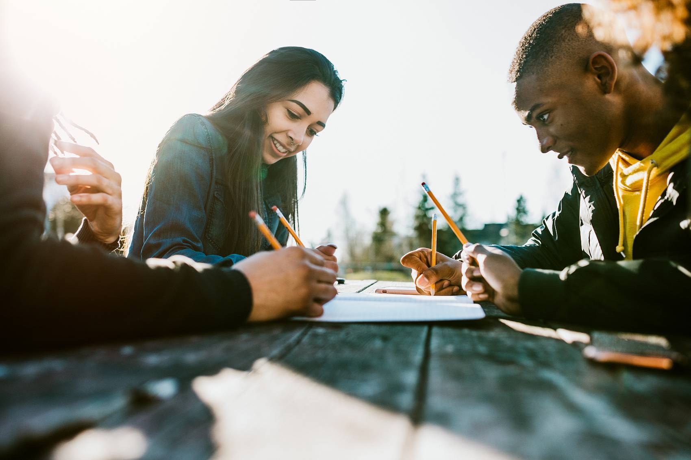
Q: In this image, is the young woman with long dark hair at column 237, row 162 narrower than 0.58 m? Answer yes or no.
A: Yes.
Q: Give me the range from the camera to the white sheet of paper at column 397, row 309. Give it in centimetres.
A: 55.7 cm.
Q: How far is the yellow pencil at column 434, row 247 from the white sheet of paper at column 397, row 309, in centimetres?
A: 32.7 cm.
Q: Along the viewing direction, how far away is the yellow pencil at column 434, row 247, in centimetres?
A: 86.3 cm.
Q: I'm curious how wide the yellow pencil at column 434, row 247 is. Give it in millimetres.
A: 7 mm.
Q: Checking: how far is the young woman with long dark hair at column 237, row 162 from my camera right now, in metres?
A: 0.898 m.
